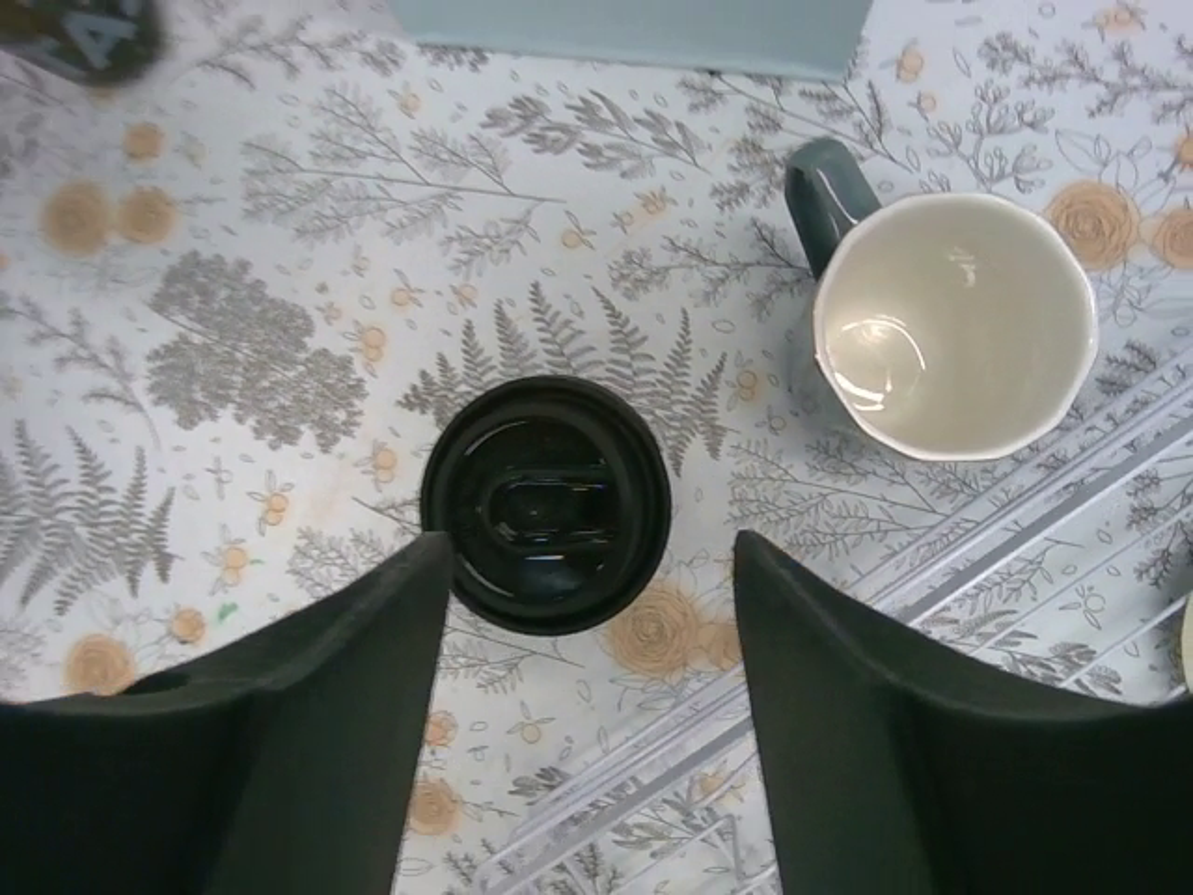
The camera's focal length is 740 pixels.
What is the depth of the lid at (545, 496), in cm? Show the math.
Real span ≈ 8.6 cm
Edge pixels: (494, 391), (605, 619)
Span in pixels = √((605 - 494)² + (619 - 391)²) = 254 px
Distance = focal length × real span / span in pixels = 740 × 8.6 / 254 = 25.1 cm
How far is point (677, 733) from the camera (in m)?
0.342
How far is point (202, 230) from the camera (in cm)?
37.4
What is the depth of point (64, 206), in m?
0.384
